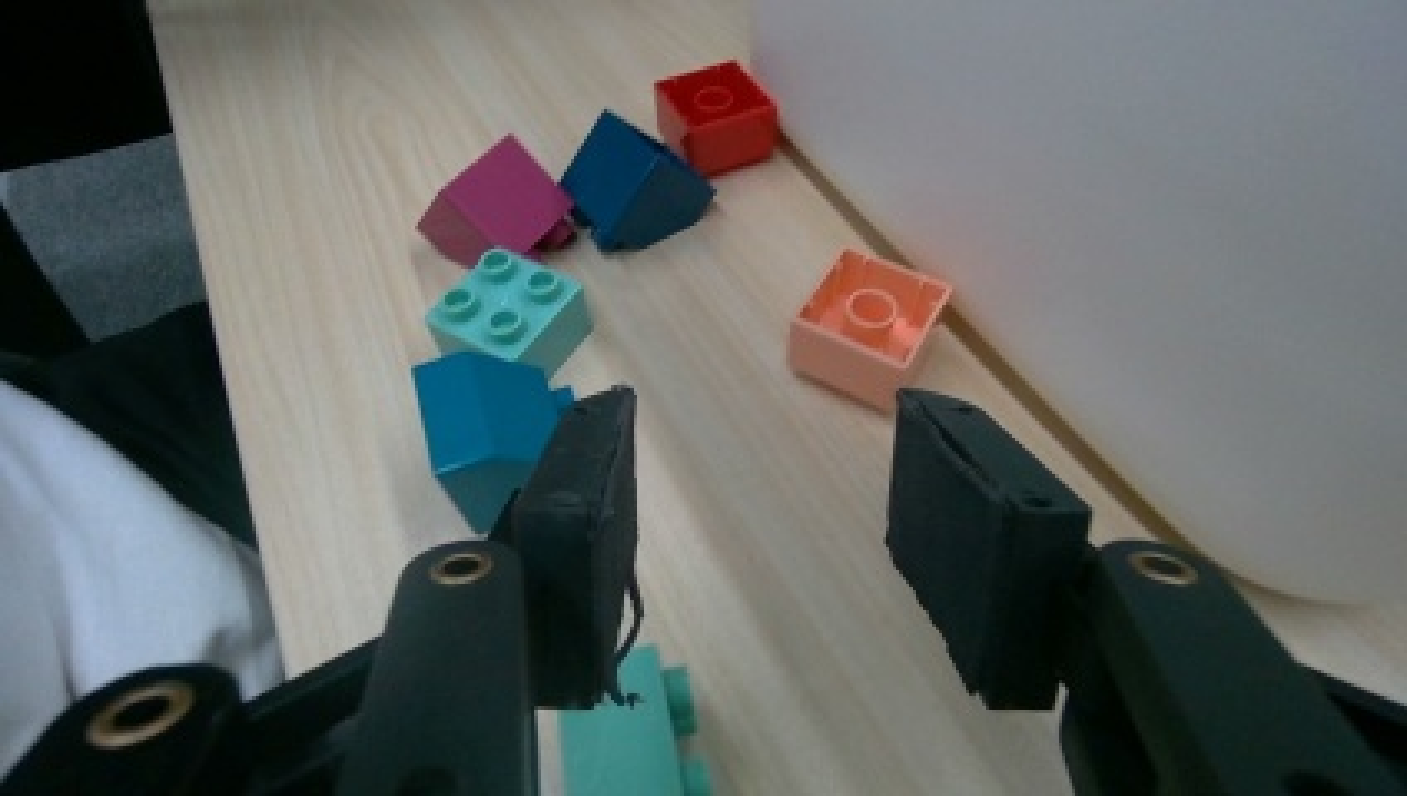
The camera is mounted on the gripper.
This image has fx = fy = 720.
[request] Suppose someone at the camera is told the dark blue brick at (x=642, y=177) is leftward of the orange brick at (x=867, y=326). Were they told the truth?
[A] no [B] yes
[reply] [B]
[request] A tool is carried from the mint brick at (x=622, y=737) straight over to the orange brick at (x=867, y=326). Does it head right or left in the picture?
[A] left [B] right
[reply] [B]
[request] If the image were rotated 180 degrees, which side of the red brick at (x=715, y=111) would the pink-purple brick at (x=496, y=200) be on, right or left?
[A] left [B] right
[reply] [B]
